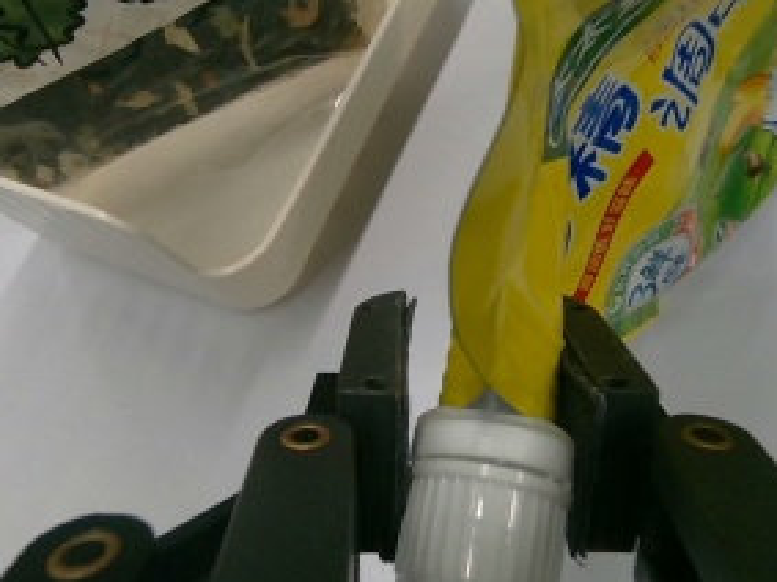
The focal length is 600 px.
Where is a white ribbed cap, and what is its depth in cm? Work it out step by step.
Location: (484, 506)
Edge pixels: (407, 498), (568, 522)
Span in the image = √((568 - 407)² + (522 - 498)²) = 163 px
Real span ≈ 2.1 cm
Depth = focal length · real span / span in the image = 600 · 2.1 / 163 = 7.7 cm
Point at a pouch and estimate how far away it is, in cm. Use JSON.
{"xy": [649, 155], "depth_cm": 12.5}
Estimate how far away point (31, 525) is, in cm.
22.3
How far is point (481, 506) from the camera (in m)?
0.074
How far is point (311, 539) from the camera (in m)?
0.056
